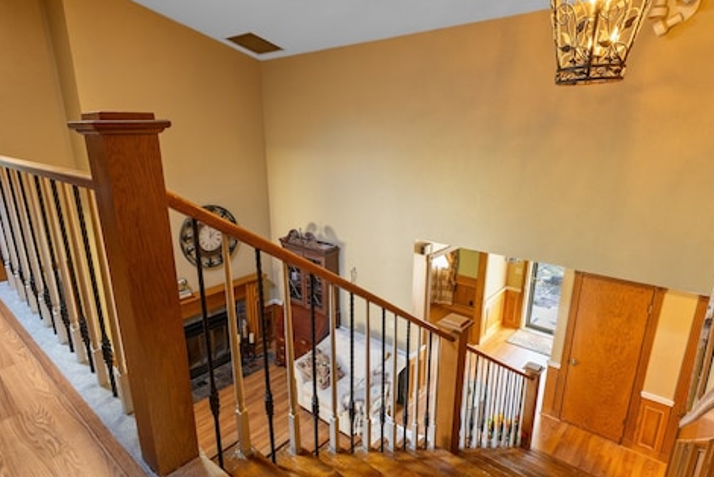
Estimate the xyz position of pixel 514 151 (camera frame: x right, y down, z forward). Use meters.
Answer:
(1.46, -0.81, 4.10)

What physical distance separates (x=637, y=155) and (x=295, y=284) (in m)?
4.49

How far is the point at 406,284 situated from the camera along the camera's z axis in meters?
5.38

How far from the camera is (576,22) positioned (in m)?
1.70

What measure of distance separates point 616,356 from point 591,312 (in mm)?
533

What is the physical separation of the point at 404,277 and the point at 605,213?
2.32m

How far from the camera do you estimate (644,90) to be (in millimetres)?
3421

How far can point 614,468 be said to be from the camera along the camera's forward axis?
15.1ft

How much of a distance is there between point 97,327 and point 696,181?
13.1 feet

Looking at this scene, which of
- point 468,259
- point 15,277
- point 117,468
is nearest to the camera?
point 117,468

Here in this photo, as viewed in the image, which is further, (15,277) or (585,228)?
(585,228)

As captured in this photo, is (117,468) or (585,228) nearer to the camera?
(117,468)

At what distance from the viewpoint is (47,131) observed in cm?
490

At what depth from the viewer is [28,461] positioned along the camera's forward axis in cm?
118

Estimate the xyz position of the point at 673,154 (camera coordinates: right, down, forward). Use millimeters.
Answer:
(2381, -630, 3388)

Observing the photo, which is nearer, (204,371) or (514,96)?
(514,96)

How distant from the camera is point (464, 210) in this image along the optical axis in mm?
4533

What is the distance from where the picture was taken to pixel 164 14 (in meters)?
5.12

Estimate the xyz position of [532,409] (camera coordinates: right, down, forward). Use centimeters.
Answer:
(166, 164, 411)

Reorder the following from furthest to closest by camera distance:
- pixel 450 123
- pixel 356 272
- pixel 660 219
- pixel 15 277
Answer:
pixel 356 272 → pixel 450 123 → pixel 660 219 → pixel 15 277

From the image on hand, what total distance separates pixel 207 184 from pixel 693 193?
5282 mm

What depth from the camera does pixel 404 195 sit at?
503 cm

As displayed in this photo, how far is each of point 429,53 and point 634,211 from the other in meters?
2.43
